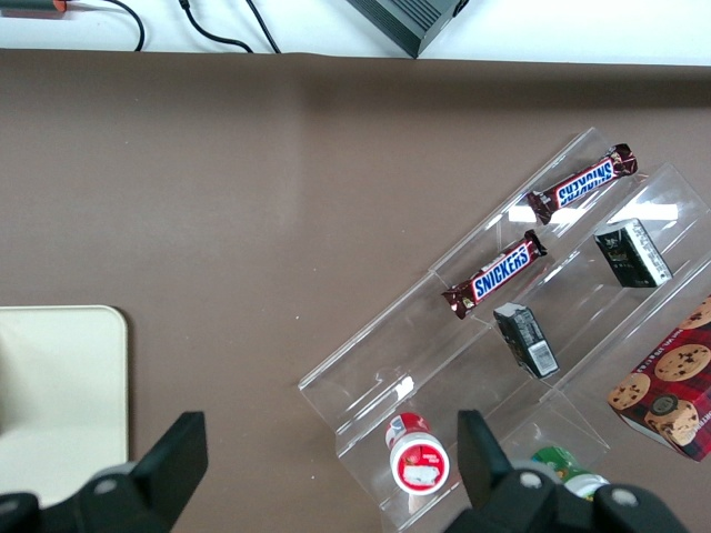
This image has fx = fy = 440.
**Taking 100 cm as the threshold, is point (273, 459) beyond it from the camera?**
No.

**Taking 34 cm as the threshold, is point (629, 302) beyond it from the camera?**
Yes.

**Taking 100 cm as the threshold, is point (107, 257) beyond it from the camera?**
No.

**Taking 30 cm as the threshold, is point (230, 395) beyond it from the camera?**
Yes.

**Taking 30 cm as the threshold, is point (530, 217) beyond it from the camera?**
Yes.

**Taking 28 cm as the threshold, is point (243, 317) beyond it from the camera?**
Yes.

